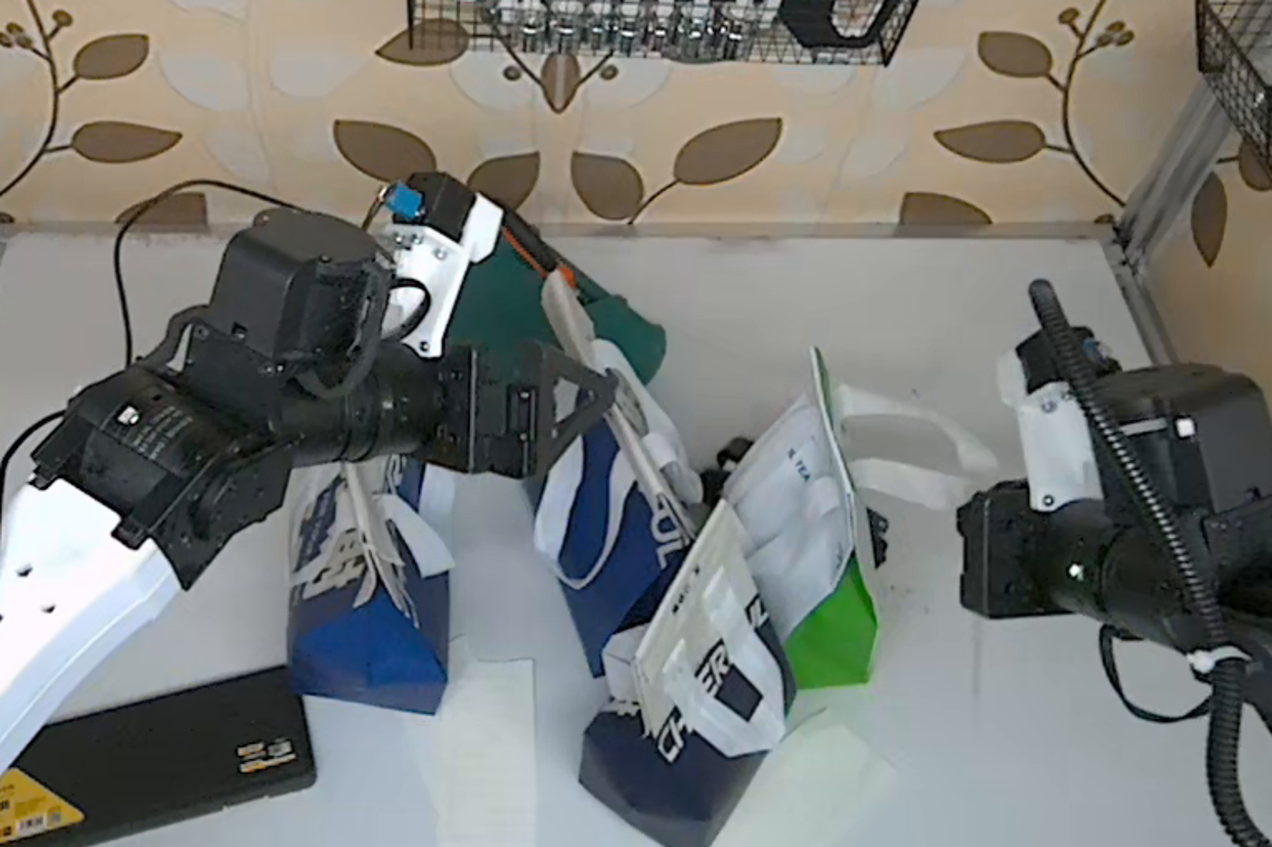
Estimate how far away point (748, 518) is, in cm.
87.6
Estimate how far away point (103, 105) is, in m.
1.143
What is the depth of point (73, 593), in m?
0.457
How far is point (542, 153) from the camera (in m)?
1.201
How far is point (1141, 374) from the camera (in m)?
0.551
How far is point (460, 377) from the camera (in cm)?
59.8
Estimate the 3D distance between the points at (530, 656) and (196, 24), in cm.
61.5
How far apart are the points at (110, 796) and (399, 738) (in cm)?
20.9
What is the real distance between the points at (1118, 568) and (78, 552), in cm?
45.3
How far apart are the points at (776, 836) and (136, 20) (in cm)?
84.1
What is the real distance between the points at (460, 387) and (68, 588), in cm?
21.4
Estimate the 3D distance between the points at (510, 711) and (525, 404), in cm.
40.2
